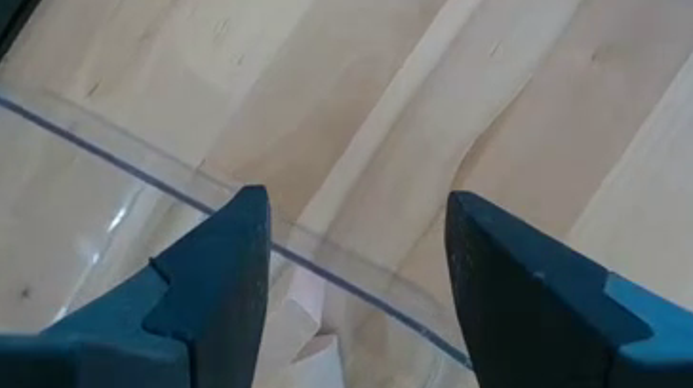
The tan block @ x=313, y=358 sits 164 millimeters from the gripper's fingertips.
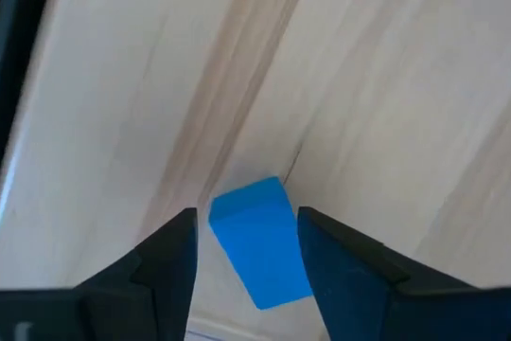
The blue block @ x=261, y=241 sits 10 millimeters from the gripper's fingertips.
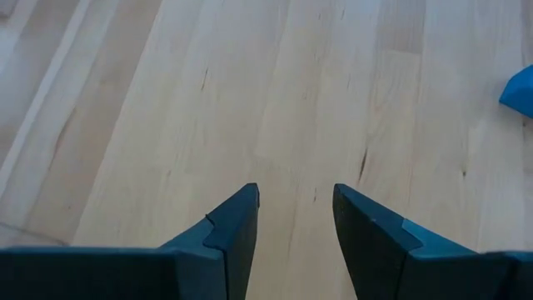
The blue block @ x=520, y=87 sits 258 millimeters from the gripper's fingertips.
